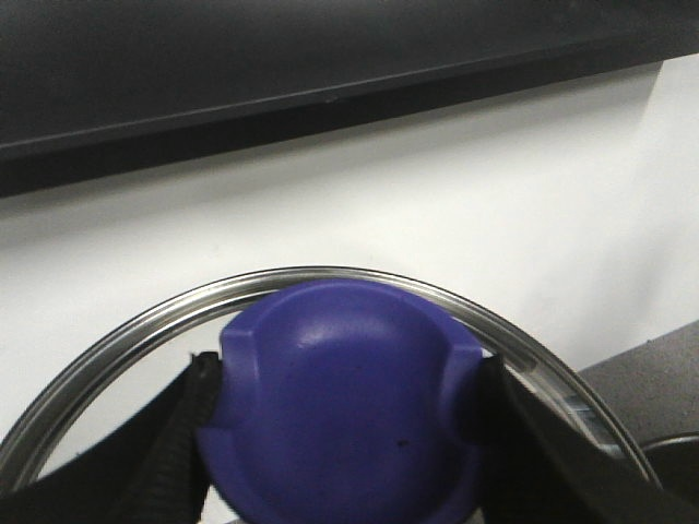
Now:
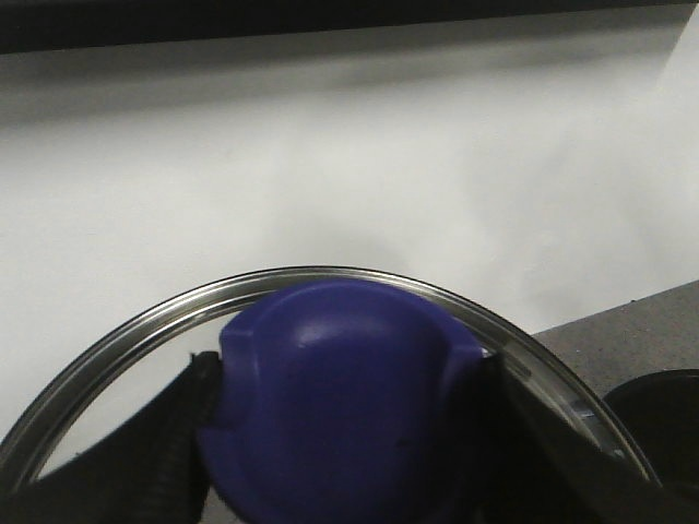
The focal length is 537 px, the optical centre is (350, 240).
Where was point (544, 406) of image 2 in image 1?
on the gripper
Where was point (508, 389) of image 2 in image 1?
on the gripper
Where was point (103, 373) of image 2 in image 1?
moved
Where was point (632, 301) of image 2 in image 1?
[648, 341]
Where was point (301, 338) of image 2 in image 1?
moved
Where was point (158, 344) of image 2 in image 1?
moved
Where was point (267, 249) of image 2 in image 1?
hidden
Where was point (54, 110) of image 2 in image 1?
[46, 232]
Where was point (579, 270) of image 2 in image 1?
[585, 316]
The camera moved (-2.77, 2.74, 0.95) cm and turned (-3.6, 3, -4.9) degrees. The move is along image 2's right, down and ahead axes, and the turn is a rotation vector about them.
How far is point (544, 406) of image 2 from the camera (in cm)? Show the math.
Match in image 1: it moves with the camera, so can't triangulate
Depth by eye ≈ 9.2 cm
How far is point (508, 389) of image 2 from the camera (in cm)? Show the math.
Match in image 1: it moves with the camera, so can't triangulate
Depth by eye ≈ 9.7 cm
